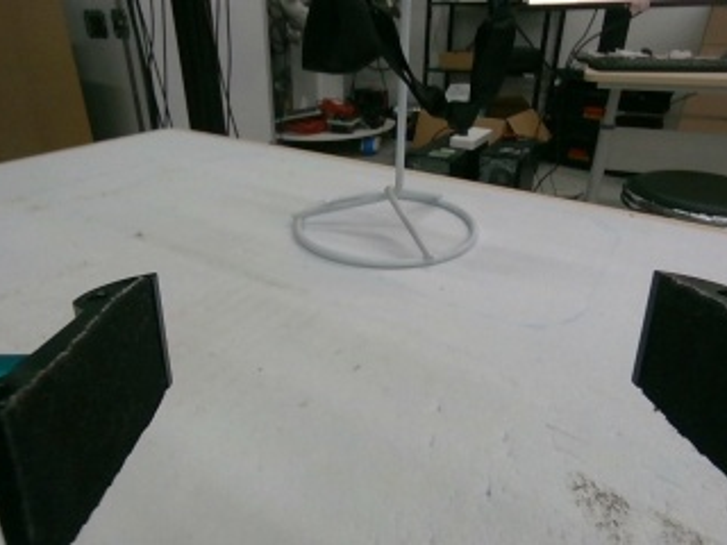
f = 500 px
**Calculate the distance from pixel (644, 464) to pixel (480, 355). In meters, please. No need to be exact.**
0.08 m

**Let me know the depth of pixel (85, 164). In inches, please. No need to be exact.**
21 in

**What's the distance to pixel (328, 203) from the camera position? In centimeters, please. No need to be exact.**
41 cm

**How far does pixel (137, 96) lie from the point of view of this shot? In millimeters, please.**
2044 mm

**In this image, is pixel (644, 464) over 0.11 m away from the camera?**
Yes

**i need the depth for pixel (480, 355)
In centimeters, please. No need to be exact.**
23 cm

